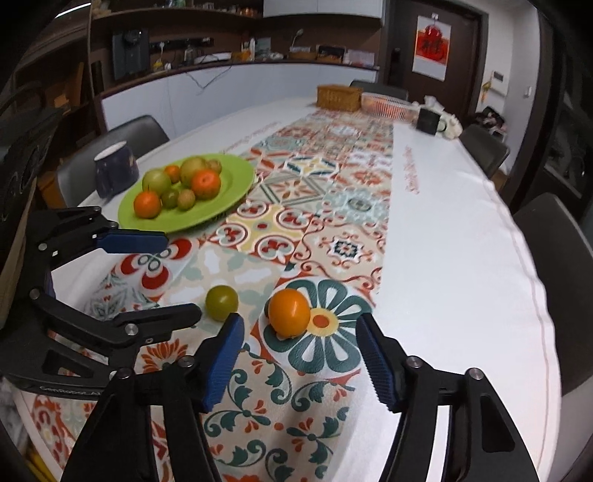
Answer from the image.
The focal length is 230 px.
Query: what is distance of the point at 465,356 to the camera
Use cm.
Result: 15.5
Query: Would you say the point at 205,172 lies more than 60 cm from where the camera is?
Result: nope
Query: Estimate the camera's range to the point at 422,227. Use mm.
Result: 277
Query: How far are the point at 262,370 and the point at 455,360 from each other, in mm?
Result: 168
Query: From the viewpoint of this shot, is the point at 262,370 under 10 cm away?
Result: nope
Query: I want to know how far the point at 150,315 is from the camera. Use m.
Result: 0.099
